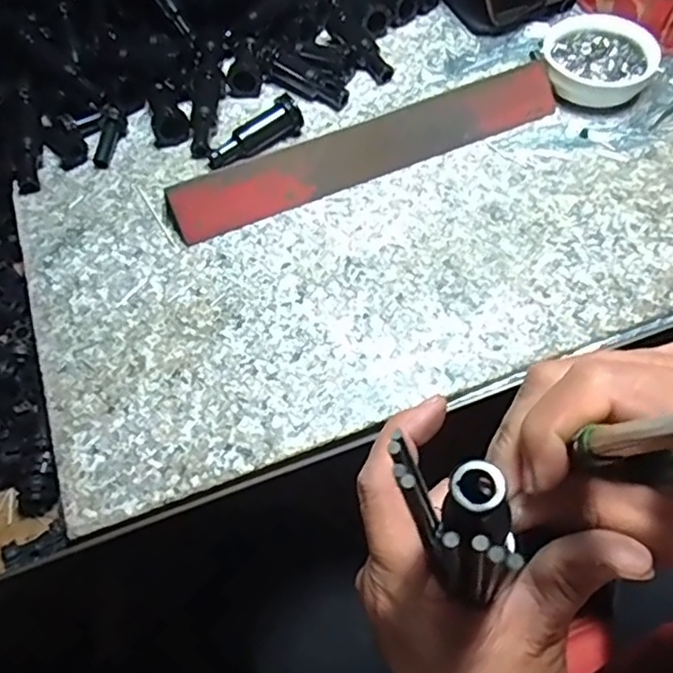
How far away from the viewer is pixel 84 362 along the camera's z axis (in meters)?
0.345

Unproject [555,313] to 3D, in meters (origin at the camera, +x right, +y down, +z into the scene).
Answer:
(0.120, -0.013, 0.348)

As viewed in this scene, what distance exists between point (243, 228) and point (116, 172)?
10.4 centimetres

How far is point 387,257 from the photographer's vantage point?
37.3cm

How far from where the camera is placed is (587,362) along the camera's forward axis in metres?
0.187

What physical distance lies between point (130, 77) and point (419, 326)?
27.2 cm

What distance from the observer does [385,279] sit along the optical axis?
365 millimetres

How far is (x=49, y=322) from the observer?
359 millimetres

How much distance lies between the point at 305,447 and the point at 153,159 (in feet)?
0.762

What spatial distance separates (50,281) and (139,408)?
0.107 metres

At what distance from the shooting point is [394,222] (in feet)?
1.268

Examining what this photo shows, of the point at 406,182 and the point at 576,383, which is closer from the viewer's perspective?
the point at 576,383

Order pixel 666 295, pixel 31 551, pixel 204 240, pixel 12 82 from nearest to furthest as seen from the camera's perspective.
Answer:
1. pixel 31 551
2. pixel 666 295
3. pixel 204 240
4. pixel 12 82

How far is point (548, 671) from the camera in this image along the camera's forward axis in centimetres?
20.3

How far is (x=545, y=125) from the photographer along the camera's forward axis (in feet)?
1.394

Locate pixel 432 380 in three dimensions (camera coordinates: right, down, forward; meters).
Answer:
(0.050, 0.023, 0.330)

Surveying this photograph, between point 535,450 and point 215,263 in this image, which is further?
point 215,263

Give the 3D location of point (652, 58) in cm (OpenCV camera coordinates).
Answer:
(21.0, -18.4, 41.9)

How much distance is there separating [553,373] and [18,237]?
341mm

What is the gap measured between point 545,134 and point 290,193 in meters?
0.174

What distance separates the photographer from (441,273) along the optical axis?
36.5 centimetres

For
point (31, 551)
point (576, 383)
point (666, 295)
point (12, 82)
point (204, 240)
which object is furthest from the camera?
point (12, 82)
